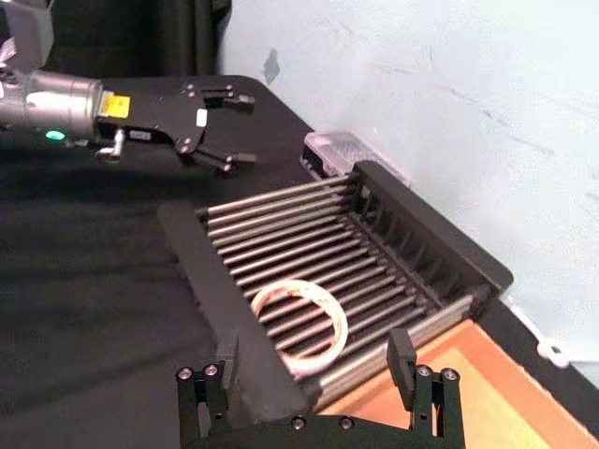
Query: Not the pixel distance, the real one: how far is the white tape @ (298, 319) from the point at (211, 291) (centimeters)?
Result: approx. 11.1 cm
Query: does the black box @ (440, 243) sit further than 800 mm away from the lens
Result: no
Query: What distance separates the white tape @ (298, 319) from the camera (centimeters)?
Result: approx. 35.5 cm
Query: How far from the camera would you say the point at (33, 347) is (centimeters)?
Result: approx. 30.8 cm
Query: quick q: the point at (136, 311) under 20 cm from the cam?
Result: no
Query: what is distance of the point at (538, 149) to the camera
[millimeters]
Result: approx. 362 mm
